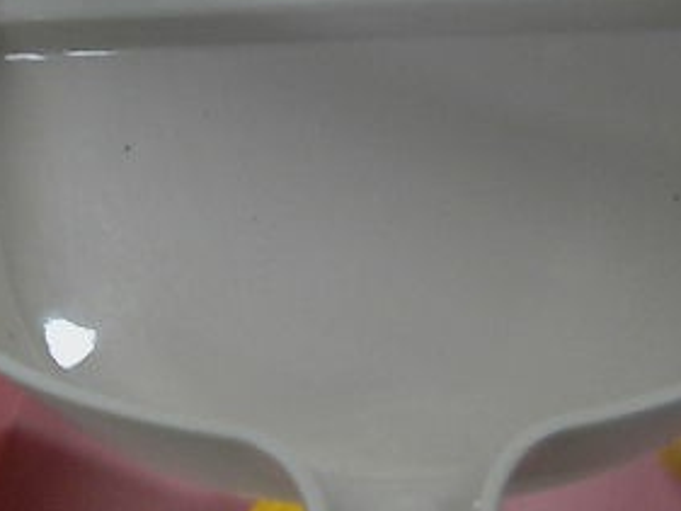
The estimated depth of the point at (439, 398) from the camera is 239 mm.
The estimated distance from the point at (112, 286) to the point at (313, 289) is 46 mm.
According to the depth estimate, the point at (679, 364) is 236 mm from the camera.
